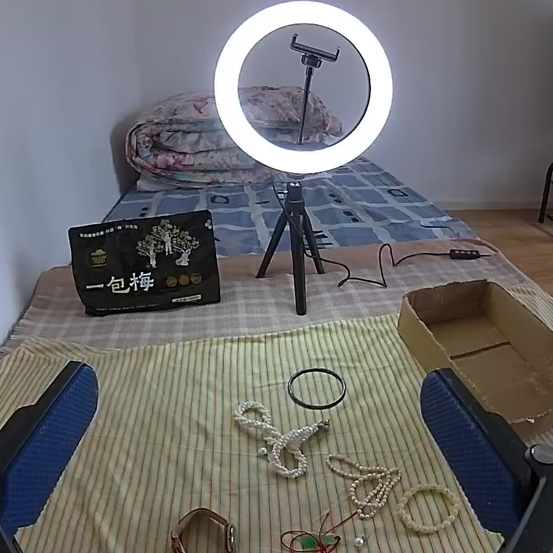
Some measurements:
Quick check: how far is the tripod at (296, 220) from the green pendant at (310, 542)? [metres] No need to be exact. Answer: 0.46 metres
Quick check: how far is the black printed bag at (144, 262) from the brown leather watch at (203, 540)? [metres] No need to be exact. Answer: 0.43 metres
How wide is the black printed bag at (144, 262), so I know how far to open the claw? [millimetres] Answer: 149 millimetres
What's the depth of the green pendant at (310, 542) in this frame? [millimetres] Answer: 275 millimetres
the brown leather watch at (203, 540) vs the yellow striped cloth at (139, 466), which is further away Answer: the yellow striped cloth
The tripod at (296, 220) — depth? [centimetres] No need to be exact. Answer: 62 centimetres
